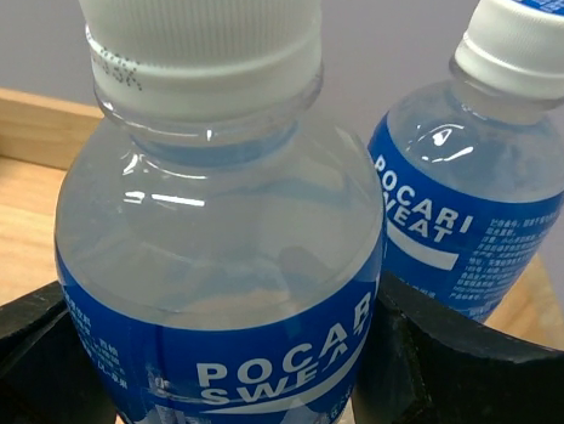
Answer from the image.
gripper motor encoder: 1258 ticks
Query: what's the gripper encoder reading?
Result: 1258 ticks
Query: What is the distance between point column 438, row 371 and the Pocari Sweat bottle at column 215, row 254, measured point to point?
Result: That's roughly 35mm.
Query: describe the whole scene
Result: A Pocari Sweat bottle fills the foreground between dark gripper parts, and a second one leans at an angle on the right. Behind them is a light wood surface with a raised edge. The background beyond is plain grey.
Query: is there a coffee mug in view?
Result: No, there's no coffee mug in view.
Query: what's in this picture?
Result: Two clear bottles with white caps and blue Pocari Sweat labels, with dark gripper parts at the bottom edge.
